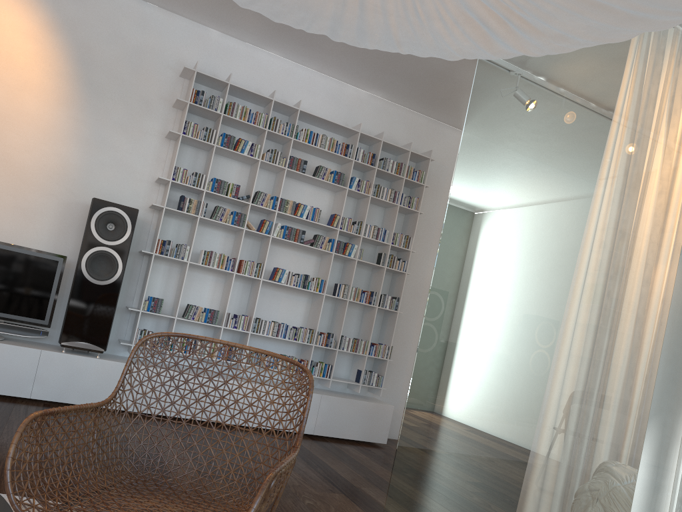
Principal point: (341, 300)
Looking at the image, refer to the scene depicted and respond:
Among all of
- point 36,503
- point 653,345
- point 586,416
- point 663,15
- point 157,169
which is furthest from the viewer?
point 157,169

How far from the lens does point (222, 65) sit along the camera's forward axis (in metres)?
4.36

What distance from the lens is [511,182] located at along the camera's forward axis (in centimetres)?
223

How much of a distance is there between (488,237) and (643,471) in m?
1.06

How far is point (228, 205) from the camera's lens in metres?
4.43

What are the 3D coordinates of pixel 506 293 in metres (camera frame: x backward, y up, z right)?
(-2.13, 0.03, 0.60)

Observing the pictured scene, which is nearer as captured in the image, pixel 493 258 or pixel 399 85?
pixel 493 258

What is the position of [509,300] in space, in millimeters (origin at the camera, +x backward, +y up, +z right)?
(-2105, 0, 601)

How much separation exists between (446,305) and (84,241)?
8.10 feet

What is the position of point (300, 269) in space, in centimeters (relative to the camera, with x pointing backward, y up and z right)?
(-469, 24, -32)

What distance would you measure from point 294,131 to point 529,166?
2564 mm

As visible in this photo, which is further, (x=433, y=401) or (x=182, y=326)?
(x=182, y=326)

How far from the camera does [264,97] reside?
14.1 feet

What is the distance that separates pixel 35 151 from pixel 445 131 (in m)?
3.24

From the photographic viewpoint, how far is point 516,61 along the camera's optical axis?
2.37m

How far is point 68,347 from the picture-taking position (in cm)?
374

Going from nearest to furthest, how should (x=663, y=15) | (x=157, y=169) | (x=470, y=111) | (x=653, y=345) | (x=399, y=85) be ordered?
(x=663, y=15) < (x=653, y=345) < (x=470, y=111) < (x=157, y=169) < (x=399, y=85)

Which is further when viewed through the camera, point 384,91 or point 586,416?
point 384,91

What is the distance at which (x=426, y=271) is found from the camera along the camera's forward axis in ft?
17.0

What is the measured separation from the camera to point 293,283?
175 inches

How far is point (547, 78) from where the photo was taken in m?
2.18

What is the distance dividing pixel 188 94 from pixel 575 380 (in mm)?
3442

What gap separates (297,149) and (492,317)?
114 inches
